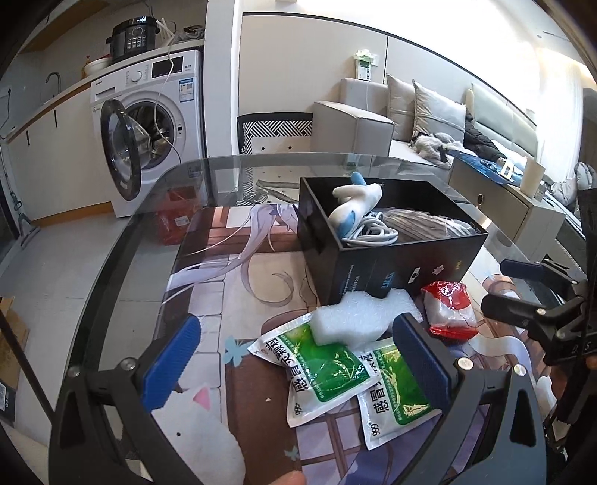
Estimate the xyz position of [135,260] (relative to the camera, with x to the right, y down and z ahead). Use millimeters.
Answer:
(-194, 16, 226)

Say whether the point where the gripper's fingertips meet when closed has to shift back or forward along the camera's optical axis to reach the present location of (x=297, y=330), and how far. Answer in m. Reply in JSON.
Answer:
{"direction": "forward", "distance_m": 0.036}

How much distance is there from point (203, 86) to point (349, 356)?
1.125 meters

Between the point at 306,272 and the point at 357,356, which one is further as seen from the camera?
the point at 306,272

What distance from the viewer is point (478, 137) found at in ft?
3.726

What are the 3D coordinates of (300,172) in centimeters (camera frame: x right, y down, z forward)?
(0.7, -16.6, 48.9)

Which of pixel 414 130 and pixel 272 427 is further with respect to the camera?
pixel 414 130

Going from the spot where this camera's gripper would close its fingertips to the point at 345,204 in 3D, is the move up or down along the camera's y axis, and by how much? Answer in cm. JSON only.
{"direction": "up", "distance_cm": 7.0}

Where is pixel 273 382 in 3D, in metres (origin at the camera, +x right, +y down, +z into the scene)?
(-0.016, 0.095, 0.142)

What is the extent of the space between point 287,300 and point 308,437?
4.67 inches

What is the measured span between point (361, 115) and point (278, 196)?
2.304 ft

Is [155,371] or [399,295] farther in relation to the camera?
[399,295]

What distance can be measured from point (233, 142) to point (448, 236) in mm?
1139

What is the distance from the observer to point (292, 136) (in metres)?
1.490

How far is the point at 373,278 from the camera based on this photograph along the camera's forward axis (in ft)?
0.551

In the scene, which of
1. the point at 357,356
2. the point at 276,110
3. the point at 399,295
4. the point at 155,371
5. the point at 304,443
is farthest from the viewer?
the point at 276,110

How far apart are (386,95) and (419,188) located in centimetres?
143.7

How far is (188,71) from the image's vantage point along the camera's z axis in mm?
687

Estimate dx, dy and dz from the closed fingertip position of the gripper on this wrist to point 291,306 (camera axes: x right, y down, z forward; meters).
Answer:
(-0.004, 0.017, 0.065)

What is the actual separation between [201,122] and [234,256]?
0.965m

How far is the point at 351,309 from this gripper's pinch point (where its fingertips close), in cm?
4.9

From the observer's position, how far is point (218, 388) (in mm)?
134

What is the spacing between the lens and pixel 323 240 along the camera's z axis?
6.87 inches

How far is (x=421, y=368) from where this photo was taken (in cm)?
7.4

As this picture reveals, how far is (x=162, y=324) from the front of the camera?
6.61 inches

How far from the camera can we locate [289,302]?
20.0 cm

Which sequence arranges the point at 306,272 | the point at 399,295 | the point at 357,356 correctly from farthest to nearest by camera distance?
the point at 306,272 → the point at 399,295 → the point at 357,356
